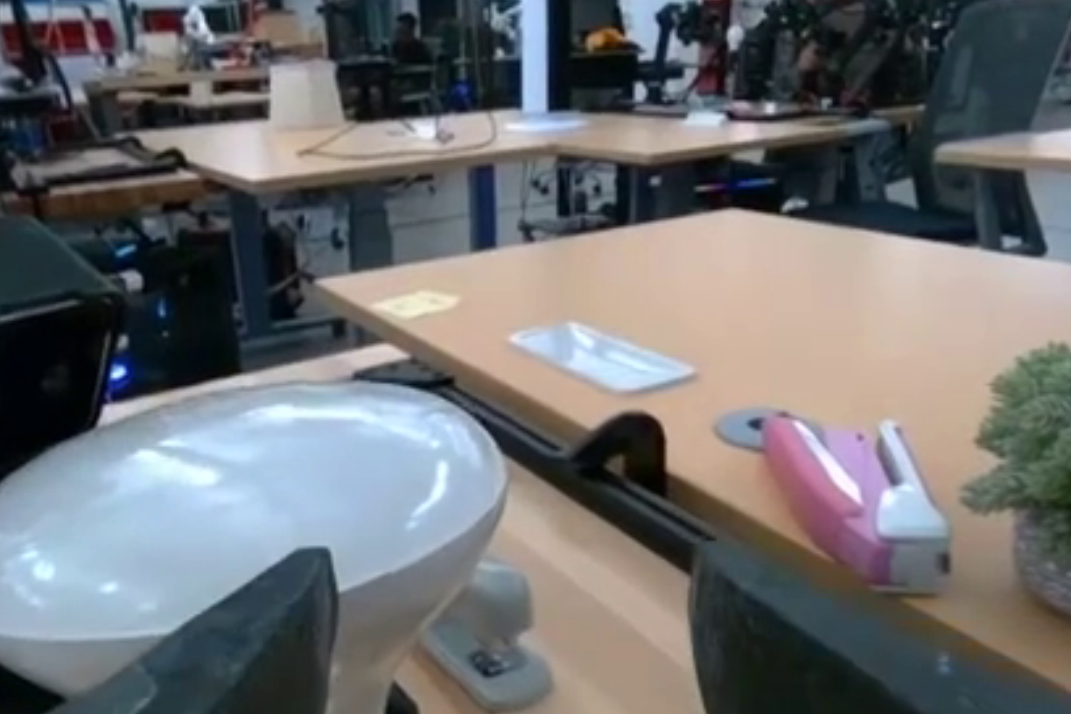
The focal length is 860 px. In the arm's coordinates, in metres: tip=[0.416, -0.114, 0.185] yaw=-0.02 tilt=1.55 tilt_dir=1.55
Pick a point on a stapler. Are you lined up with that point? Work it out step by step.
Stapler: at (849, 479)
Spot straight below the gripper: below the picture
Gap right in the picture ≈ 0.213 m
Gap up in the picture ≈ 0.335 m
Picture right, in the arm's axes = (cos(yaw), sin(yaw)) = (cos(-0.02), sin(-0.02)) = (1.000, -0.020)
Picture up, in the arm's axes = (-sin(yaw), cos(yaw)) = (0.020, 1.000)
Move = gap right · picture right + gap up · picture up = 0.213 · (1.000, -0.020) + 0.335 · (0.020, 1.000) = (0.220, 0.331) m
New position = tip + move = (0.416, -0.114) + (0.220, 0.331) = (0.636, 0.217) m
Length of the move = √(0.220² + 0.331²) = 0.397 m
Lined up (within 0.02 m)? 0.397 ≥ 0.02, so no
